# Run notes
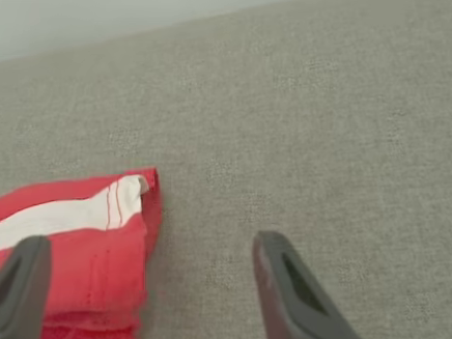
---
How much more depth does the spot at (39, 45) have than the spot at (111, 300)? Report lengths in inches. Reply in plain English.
The difference in camera distance, the spot at (39, 45) minus the spot at (111, 300), is 16.1 inches.
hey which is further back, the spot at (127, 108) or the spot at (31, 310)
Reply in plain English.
Of the two, the spot at (127, 108) and the spot at (31, 310), the farther is the spot at (127, 108).
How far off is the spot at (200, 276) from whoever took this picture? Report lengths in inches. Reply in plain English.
In this image, the depth of the spot at (200, 276) is roughly 9.1 inches.
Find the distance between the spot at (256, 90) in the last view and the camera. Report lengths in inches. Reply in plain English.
The spot at (256, 90) in the last view appears at a camera distance of 12.5 inches.
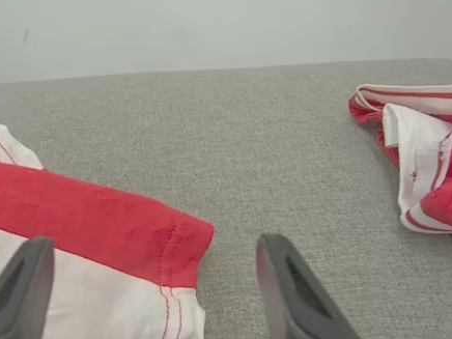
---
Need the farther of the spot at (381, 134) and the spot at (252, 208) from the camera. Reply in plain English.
Between the spot at (252, 208) and the spot at (381, 134), the one that lies farther from the camera is the spot at (381, 134).
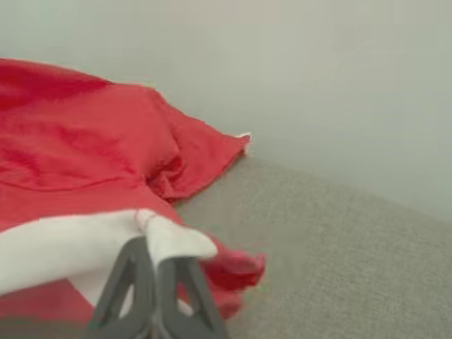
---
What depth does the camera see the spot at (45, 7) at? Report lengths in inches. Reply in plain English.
By my estimate, the spot at (45, 7) is 22.0 inches from the camera.
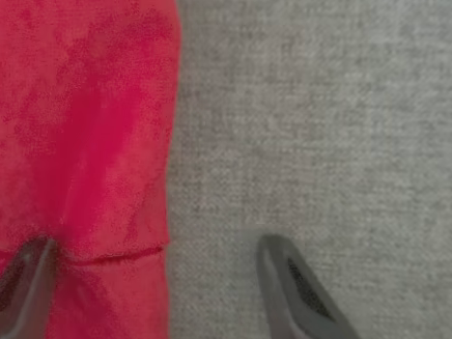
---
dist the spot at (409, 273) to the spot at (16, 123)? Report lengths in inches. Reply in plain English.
Measured in 3D, the distance from the spot at (409, 273) to the spot at (16, 123) is 3.4 inches.
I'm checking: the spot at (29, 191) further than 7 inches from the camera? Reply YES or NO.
NO.
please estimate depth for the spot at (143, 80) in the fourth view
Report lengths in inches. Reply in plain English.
From where the picture was taken, the spot at (143, 80) in the fourth view is about 4.2 inches away.
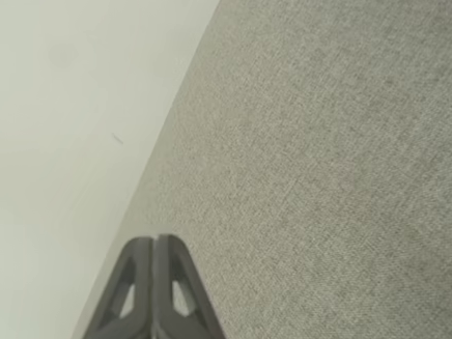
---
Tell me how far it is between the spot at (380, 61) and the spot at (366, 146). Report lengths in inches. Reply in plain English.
A string stretched from the spot at (380, 61) to the spot at (366, 146) would measure 1.5 inches.
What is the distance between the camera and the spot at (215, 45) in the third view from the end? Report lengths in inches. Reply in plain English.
Relative to the camera, the spot at (215, 45) in the third view from the end sits at a depth of 20.4 inches.
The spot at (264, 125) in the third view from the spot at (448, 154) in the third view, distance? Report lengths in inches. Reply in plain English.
A straight line from the spot at (264, 125) in the third view to the spot at (448, 154) in the third view would be 6.9 inches long.
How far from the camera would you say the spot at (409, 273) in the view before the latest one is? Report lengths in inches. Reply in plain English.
The distance between the lens and the spot at (409, 273) in the view before the latest one is 4.1 inches.
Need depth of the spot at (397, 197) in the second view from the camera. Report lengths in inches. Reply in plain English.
The spot at (397, 197) in the second view is at a depth of 11.5 inches.
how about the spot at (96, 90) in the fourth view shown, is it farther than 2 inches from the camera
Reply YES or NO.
YES.
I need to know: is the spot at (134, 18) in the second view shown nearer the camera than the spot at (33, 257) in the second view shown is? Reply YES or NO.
NO.
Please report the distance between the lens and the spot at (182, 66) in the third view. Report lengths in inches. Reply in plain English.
The range from the camera to the spot at (182, 66) in the third view is 21.3 inches.
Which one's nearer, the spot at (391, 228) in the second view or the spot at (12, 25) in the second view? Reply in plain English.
Between the spot at (391, 228) in the second view and the spot at (12, 25) in the second view, the lens is nearest to the spot at (391, 228) in the second view.
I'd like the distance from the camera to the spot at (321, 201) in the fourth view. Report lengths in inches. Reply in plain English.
The depth at the spot at (321, 201) in the fourth view is 4.1 inches.
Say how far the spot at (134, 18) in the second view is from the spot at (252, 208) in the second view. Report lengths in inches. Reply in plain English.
As the crow flies, the spot at (134, 18) in the second view to the spot at (252, 208) in the second view is 16.6 inches.
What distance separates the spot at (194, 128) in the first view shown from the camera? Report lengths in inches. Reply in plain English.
Relative to the camera, the spot at (194, 128) in the first view shown sits at a depth of 11.8 inches.
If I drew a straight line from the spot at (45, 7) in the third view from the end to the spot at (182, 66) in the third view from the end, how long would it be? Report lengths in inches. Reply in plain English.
The real-world distance between the spot at (45, 7) in the third view from the end and the spot at (182, 66) in the third view from the end is approximately 6.5 inches.
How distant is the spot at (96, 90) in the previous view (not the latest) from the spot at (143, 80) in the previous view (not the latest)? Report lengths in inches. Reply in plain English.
The spot at (143, 80) in the previous view (not the latest) and the spot at (96, 90) in the previous view (not the latest) are 0.4 inches apart.
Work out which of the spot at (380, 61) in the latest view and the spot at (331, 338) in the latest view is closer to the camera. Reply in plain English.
Comparing how far the spot at (380, 61) in the latest view and the spot at (331, 338) in the latest view are from the camera, the nearer is the spot at (331, 338) in the latest view.
